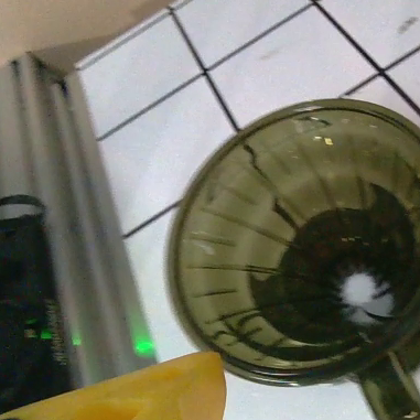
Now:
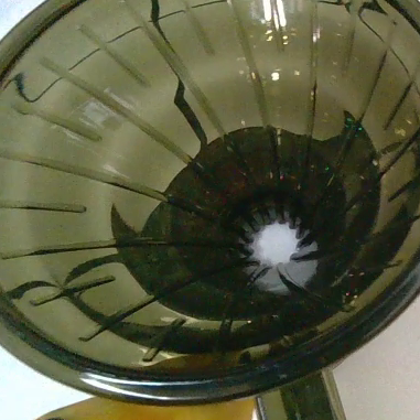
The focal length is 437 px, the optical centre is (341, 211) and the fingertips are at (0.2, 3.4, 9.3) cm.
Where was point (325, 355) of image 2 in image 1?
[391, 343]
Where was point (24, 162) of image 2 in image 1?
[200, 268]
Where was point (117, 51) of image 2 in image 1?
[235, 189]
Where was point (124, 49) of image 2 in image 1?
[239, 186]
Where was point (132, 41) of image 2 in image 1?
[243, 180]
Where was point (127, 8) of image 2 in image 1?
[237, 162]
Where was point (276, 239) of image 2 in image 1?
[357, 286]
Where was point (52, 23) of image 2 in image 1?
[201, 184]
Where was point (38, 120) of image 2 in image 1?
[202, 242]
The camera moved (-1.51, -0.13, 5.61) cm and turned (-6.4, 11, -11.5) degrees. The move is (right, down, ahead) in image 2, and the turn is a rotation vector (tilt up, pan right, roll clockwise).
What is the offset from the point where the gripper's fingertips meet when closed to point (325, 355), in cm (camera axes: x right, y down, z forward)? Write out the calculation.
In image 1: (391, 343)
Lens distortion: small
With the camera's turn undone = (391, 343) rotated by (6.4, -11, 11.5) degrees = (285, 290)
Disparity in y = 290 - 355 = -65 px
Pixels from centre = 290 - 211 = 79 px
Depth = (focal length * move down - pixels from centre * move ahead) / disparity = (437 * (-0.13) - 79 * 5.61) / (-65) = (-56.81 - 443.19) / (-65) = -500 / (-65) = 7.7 cm
Right of the camera = (x - centre x) * depth / focal length = (325 - 341) * 7.7 / 437 = -0.3 cm
Down from the camera = (y - centre y) * depth / focal length = (355 - 211) * 7.7 / 437 = 2.5 cm
From the fingertips = (right, down, depth) - fingertips = (-0.3, 2.5, 7.7) - (0.2, 3.4, 9.3) = (-0.5, -0.9, -1.6) cm
Is that point where the fingertips would close? maybe
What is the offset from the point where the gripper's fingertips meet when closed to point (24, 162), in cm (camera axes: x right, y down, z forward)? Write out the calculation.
In image 1: (200, 268)
Lens distortion: small
With the camera's turn undone = (200, 268) rotated by (6.4, -11, 11.5) degrees = (97, 181)
Disparity in x = 97 - 24 = 73 px
Pixels from centre = 97 - 341 = -244 px
Depth = (focal length * move right - pixels from centre * move ahead) / disparity = (437 * (-1.51) - (-244) * 5.61) / 73 = (-659.87 - (-1368.84)) / 73 = 708.97 / 73 = 9.7 cm
Right of the camera = (x - centre x) * depth / focal length = (24 - 341) * 9.7 / 437 = -7.0 cm
Down from the camera = (y - centre y) * depth / focal length = (162 - 211) * 9.7 / 437 = -1.1 cm
From the fingertips = (right, down, depth) - fingertips = (-7.0, -1.1, 9.7) - (0.2, 3.4, 9.3) = (-7.2, -4.5, 0.4) cm
Is that point where the fingertips would close? no
